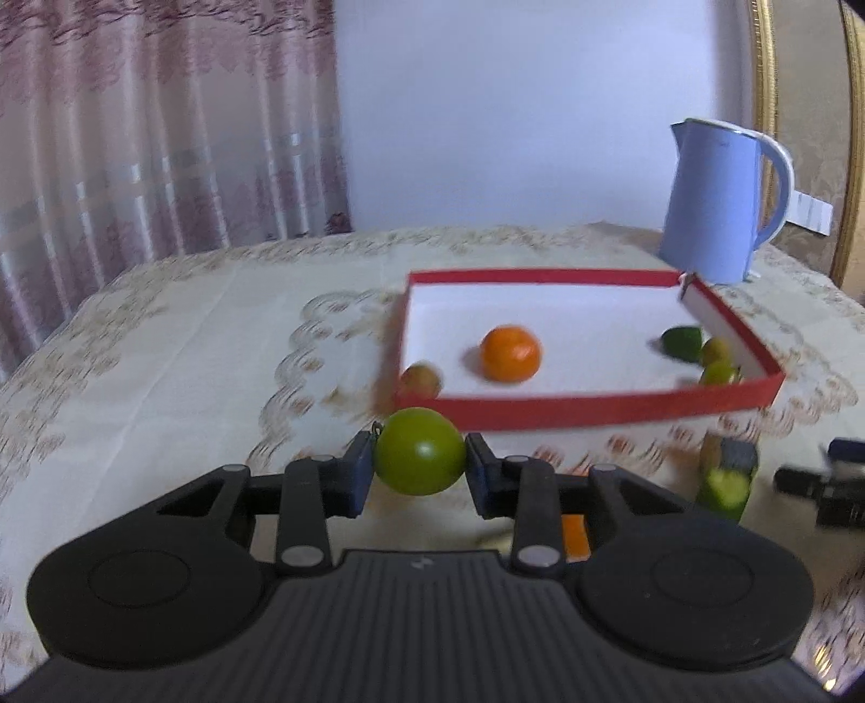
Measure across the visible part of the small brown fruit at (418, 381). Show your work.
Real size: about 2.6 cm
Edge pixels: (399, 381), (440, 381)
Apparent size = 440 - 399 = 41 px
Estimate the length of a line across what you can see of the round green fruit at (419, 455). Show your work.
Real size: about 3.1 cm
Edge pixels: (419, 407), (419, 496)
Apparent size = 496 - 407 = 89 px
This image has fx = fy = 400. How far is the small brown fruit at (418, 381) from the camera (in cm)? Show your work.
Depth = focal length * real size / apparent size = 400 * 2.6 / 41 = 25.4 cm
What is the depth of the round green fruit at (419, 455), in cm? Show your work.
Depth = focal length * real size / apparent size = 400 * 3.1 / 89 = 13.9 cm
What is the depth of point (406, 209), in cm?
121.2
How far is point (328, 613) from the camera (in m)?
0.047
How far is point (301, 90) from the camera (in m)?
0.992
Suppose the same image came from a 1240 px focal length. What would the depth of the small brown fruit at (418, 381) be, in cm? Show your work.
Depth = focal length * real size / apparent size = 1240 * 2.6 / 41 = 78.6 cm
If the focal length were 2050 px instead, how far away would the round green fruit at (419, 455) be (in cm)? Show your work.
Depth = focal length * real size / apparent size = 2050 * 3.1 / 89 = 71.4 cm
